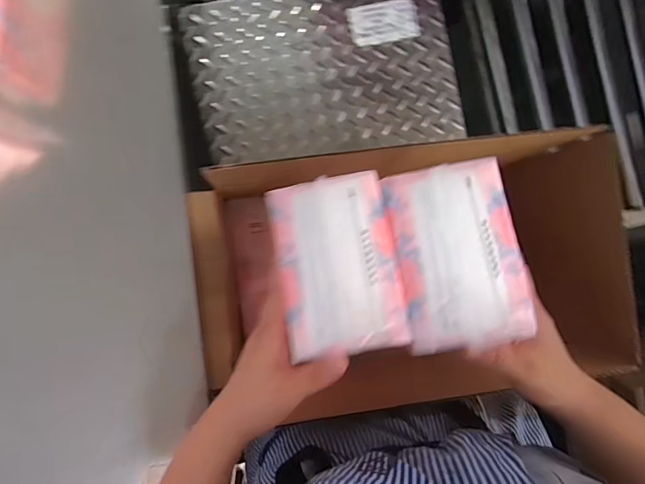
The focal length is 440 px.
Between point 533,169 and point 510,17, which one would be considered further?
point 510,17

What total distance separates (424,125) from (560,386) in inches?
24.15

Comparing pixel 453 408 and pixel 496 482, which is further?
pixel 453 408

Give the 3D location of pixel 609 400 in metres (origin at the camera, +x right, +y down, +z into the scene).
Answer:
(0.221, 0.123, 0.345)

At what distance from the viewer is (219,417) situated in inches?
12.59

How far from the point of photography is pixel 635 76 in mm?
910

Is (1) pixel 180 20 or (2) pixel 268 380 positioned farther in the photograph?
(1) pixel 180 20

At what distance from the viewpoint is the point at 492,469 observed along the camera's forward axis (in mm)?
300

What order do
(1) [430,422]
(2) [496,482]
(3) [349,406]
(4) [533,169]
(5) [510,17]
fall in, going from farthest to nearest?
(5) [510,17], (3) [349,406], (4) [533,169], (1) [430,422], (2) [496,482]

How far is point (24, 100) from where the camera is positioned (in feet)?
1.942

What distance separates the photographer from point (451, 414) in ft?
1.558

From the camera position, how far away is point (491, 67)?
88.0 cm

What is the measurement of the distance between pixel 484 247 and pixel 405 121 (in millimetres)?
597

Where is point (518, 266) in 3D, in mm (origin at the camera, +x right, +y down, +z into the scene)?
(136, 17, 308)

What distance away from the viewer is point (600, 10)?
0.895m

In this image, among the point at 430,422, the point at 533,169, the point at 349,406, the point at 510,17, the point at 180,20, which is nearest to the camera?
the point at 430,422

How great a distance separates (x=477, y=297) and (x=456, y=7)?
0.805 m

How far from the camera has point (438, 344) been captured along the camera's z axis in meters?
0.302

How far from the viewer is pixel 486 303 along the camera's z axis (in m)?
0.302

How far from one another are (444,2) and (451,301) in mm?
816

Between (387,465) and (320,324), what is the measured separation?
116mm

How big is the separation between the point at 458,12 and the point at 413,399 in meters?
0.758

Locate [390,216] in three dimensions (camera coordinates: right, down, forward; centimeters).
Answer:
(5.1, -1.9, 32.7)
